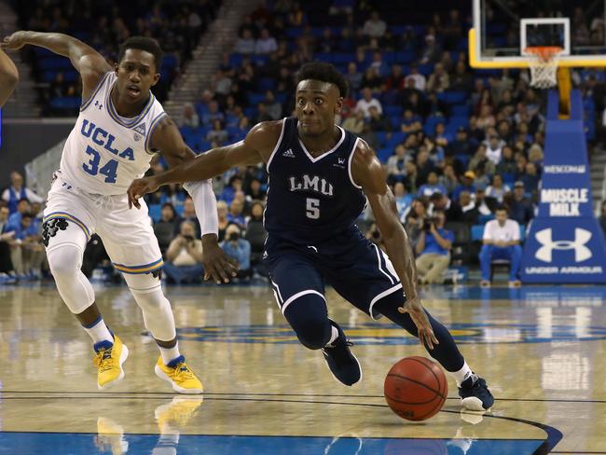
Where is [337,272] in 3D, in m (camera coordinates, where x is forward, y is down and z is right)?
(6.12, 0.25, 0.20)

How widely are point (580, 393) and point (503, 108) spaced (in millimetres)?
13344

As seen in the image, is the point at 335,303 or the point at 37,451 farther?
the point at 335,303

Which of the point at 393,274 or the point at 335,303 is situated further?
the point at 335,303

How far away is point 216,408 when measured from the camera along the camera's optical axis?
6.06m

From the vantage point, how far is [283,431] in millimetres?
5367

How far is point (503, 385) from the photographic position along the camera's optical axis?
6773mm

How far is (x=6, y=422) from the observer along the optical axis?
562 cm

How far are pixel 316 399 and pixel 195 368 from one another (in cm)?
158

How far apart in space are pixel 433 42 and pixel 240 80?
13.3 ft

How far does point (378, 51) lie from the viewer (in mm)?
22594

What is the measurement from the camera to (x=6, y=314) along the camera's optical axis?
11.9m

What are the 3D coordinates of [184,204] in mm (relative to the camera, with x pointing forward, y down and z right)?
(18312, -384, -2000)

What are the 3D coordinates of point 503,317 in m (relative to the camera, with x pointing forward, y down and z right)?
(11.21, 0.93, 2.07)

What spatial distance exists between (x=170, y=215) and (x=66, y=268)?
428 inches

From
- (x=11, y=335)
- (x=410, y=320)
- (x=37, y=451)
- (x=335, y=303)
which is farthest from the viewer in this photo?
(x=335, y=303)

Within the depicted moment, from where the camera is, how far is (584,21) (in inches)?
583

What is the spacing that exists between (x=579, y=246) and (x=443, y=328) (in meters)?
9.98

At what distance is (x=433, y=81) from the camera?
2091 centimetres

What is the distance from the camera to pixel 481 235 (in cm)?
1680

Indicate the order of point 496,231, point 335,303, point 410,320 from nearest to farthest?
point 410,320, point 335,303, point 496,231

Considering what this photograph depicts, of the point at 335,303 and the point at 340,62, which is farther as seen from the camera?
the point at 340,62

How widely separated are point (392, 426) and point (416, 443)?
44cm
